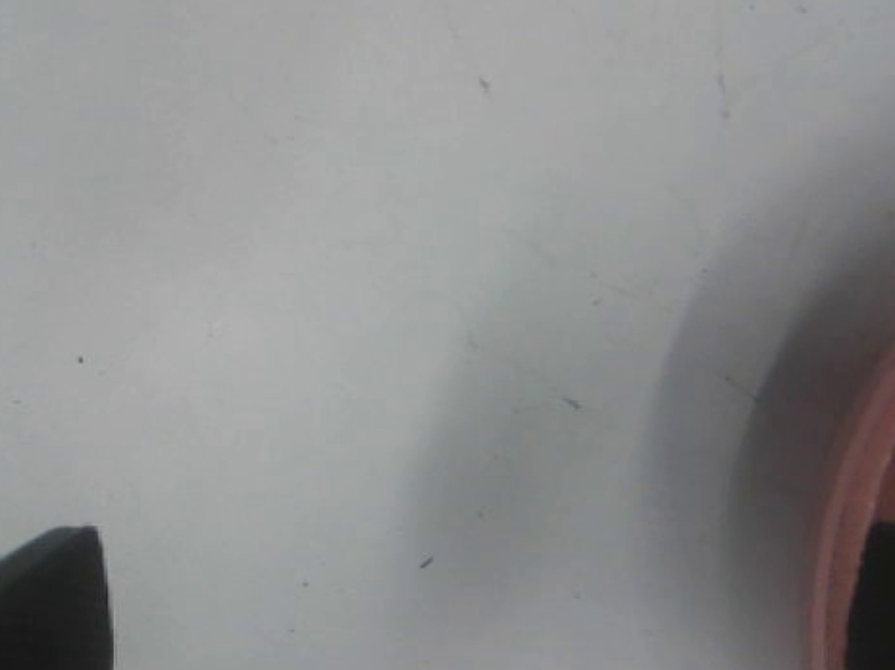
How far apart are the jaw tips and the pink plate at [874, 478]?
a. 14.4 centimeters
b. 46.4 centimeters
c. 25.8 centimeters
a. 14.4 centimeters
